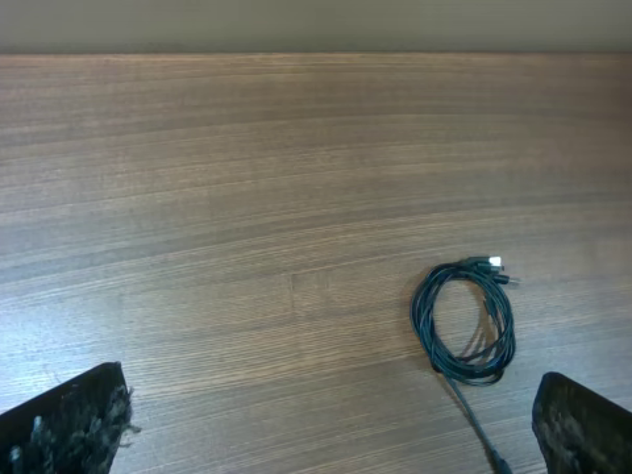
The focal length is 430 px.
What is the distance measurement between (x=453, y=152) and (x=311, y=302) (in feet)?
0.858

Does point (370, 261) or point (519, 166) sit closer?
point (370, 261)

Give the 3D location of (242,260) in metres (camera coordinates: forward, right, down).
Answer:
(0.444, -0.075, 0.024)

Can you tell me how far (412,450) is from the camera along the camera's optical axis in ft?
1.344

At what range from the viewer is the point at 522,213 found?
51.3cm

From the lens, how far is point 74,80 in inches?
18.88

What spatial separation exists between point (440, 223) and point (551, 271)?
0.482ft

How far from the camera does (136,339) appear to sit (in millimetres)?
406

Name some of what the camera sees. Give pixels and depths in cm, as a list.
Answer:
- coil [419,320]: 43.7 cm

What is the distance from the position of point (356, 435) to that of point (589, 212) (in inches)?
15.84

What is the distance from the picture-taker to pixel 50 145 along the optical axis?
453 mm

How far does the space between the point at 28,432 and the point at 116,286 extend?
38.1 centimetres

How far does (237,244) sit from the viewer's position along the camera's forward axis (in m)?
0.449

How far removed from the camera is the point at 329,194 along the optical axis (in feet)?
1.582

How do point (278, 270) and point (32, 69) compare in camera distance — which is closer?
point (278, 270)

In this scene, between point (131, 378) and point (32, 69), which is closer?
point (131, 378)

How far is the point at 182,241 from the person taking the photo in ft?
1.447

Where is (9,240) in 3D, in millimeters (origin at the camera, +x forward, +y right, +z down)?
(418, -292, 3)
